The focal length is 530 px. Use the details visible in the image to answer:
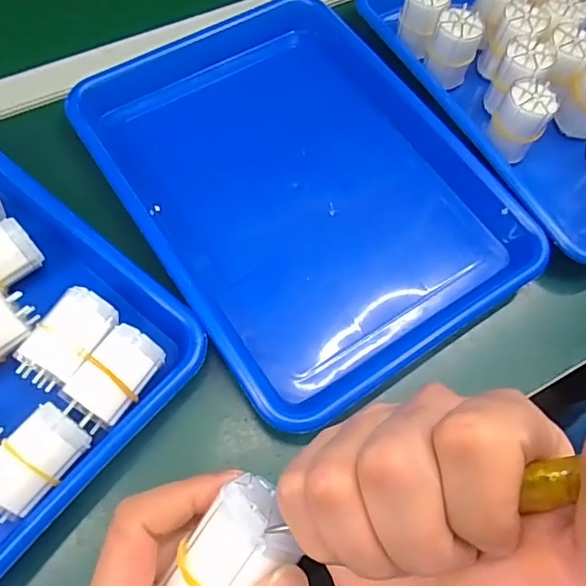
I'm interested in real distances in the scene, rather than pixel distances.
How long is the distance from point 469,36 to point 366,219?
0.171 meters

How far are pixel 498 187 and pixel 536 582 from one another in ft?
1.057

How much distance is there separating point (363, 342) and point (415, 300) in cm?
5.1

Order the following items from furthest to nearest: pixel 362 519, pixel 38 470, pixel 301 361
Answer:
pixel 301 361 > pixel 38 470 > pixel 362 519

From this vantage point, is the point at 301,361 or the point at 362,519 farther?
the point at 301,361

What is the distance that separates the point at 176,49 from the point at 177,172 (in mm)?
110

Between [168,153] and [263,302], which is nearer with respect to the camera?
[263,302]

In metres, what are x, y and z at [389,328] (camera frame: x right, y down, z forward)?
(0.069, 0.026, 0.382)

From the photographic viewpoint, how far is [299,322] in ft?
1.272

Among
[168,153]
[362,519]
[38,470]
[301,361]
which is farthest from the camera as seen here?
[168,153]

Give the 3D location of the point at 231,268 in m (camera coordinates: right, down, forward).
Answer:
(-0.046, -0.018, 0.398)

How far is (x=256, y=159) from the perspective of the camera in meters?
0.443

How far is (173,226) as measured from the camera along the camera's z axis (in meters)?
0.410

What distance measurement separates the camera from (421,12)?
44.6cm

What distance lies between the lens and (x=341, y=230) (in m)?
0.417

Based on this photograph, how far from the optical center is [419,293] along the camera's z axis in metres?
0.393

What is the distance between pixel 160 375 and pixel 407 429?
0.763 ft

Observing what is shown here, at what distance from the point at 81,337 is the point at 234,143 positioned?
20.8 cm

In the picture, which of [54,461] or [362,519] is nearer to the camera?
[362,519]

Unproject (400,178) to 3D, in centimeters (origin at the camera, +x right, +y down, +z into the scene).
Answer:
(8.6, -9.2, 42.8)

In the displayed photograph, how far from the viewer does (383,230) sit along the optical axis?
0.417 meters

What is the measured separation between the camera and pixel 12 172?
15.49 inches

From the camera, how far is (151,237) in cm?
37.7
